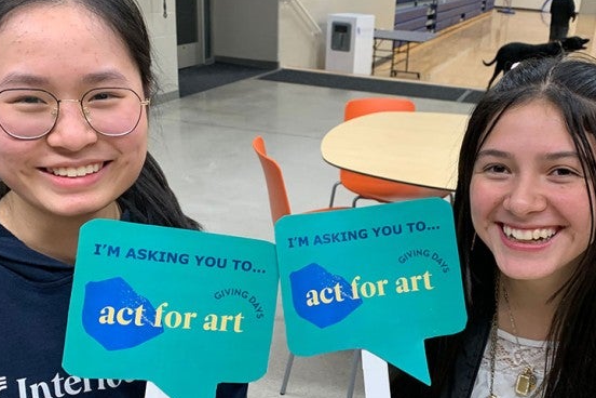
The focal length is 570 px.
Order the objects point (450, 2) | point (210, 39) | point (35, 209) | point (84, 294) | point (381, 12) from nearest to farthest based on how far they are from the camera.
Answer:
point (84, 294)
point (35, 209)
point (210, 39)
point (381, 12)
point (450, 2)

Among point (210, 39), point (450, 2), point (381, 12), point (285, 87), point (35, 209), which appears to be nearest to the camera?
point (35, 209)

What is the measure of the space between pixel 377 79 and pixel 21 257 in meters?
6.32

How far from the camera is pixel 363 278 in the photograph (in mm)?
708

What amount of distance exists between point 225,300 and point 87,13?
403mm

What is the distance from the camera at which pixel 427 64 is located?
9388 mm

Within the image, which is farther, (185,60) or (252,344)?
(185,60)

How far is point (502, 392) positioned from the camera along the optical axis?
1.02 m

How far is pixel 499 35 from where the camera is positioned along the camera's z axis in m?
13.3

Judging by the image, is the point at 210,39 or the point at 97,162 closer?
the point at 97,162

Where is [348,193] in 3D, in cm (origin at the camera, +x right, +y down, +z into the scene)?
(32, -4, 369)

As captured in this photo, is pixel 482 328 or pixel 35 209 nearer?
pixel 35 209

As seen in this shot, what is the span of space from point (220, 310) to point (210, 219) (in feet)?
8.36

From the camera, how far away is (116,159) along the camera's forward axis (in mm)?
754

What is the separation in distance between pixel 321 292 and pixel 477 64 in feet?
30.7

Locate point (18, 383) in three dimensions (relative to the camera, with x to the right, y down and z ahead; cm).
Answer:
(-37, 24, 76)

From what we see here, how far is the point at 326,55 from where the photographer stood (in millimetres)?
7854

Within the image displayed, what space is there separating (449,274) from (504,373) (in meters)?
0.40

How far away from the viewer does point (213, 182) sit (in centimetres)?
372

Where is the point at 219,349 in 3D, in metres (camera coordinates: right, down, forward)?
(-0.09, 0.18, 0.68)

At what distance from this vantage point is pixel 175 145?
444 cm

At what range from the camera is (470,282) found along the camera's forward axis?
1.03 m

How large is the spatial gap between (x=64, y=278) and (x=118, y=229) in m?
0.23
